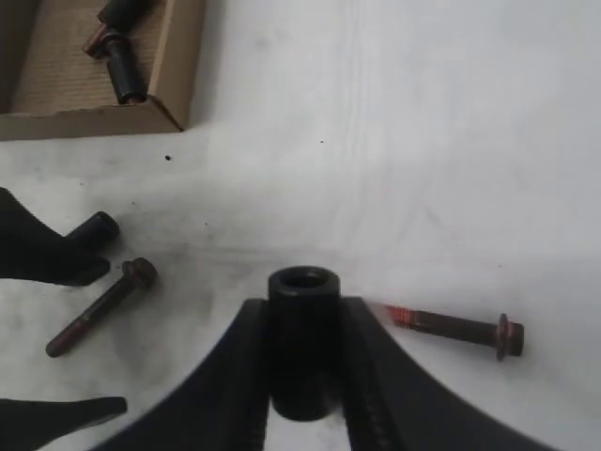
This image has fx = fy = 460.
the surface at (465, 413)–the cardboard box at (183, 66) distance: 0.265 m
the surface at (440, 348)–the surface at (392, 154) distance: 0.105 m
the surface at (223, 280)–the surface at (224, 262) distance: 0.010 m
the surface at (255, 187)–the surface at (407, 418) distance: 0.212 m
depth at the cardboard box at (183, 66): 0.286 m
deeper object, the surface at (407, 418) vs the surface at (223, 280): the surface at (223, 280)
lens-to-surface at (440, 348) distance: 0.222 m
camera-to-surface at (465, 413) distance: 0.069 m
